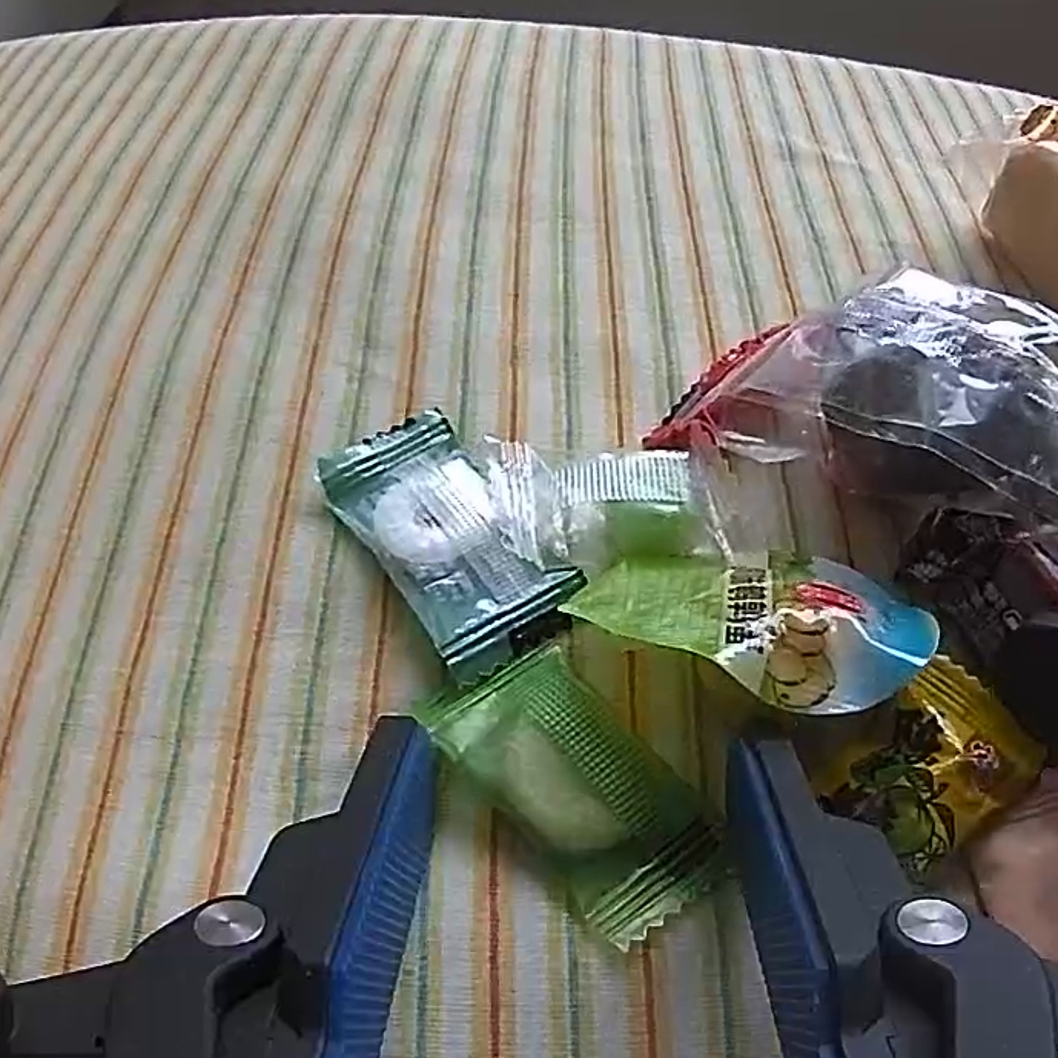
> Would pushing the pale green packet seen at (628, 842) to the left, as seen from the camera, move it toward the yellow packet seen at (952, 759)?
no
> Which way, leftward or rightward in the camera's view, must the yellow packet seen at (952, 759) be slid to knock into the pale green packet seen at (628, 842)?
leftward
